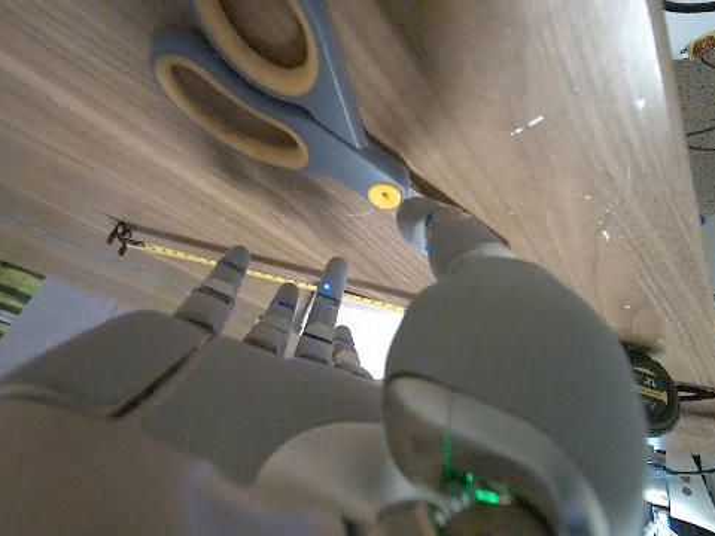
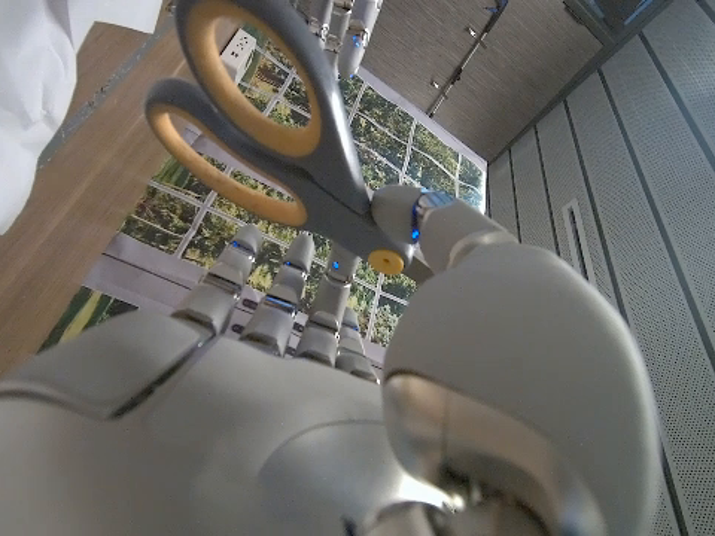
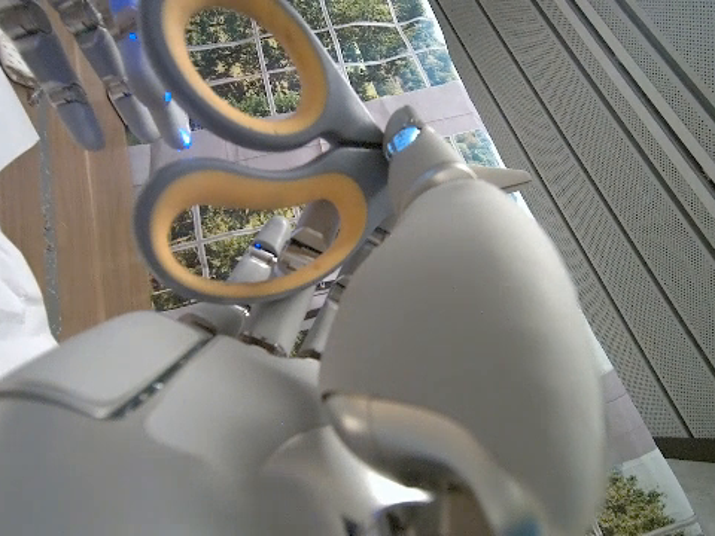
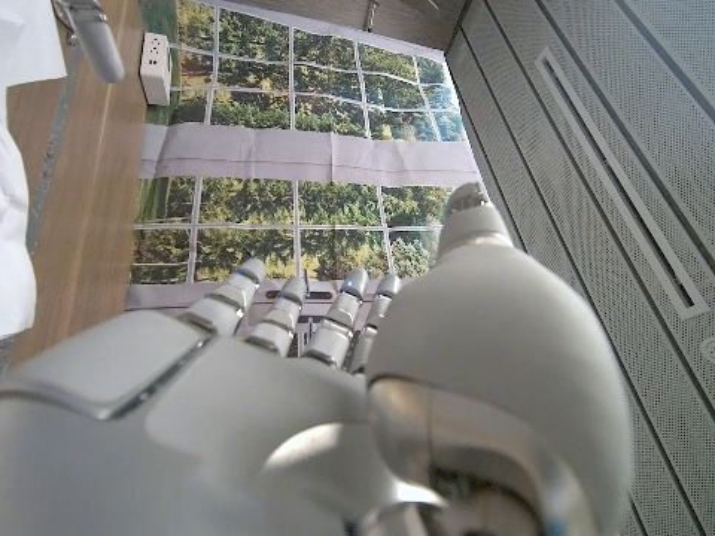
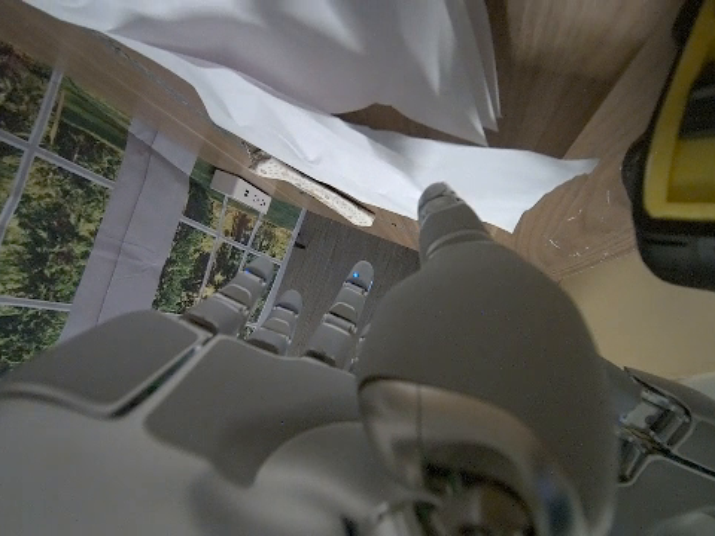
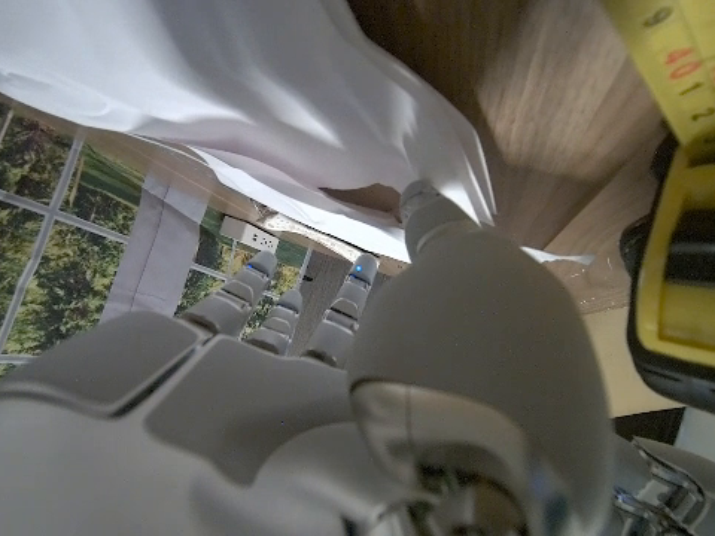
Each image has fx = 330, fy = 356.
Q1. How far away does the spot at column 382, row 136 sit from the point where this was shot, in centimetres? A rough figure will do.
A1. 13 cm.

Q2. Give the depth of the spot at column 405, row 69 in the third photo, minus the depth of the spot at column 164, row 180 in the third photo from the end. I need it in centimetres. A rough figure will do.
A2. 18 cm.

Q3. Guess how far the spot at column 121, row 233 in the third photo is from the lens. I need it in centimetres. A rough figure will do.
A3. 59 cm.

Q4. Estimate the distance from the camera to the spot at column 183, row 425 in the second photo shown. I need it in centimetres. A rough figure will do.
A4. 5 cm.

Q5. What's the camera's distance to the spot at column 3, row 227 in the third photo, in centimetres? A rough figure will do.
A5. 32 cm.

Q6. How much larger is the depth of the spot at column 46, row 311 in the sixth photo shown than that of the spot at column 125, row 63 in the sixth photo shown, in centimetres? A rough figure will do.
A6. 37 cm.

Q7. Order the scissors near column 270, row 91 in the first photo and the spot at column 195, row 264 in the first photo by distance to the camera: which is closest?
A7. The scissors near column 270, row 91 in the first photo.

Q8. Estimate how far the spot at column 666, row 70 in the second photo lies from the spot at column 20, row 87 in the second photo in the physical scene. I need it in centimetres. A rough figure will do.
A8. 218 cm.

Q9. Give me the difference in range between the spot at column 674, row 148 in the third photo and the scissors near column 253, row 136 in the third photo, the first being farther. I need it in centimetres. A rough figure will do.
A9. 98 cm.

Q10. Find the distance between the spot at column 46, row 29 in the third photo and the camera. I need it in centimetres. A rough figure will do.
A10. 17 cm.

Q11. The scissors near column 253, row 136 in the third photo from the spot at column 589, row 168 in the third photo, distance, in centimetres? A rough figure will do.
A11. 161 cm.

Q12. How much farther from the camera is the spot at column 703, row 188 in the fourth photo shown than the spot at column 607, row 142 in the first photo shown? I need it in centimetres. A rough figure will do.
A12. 89 cm.

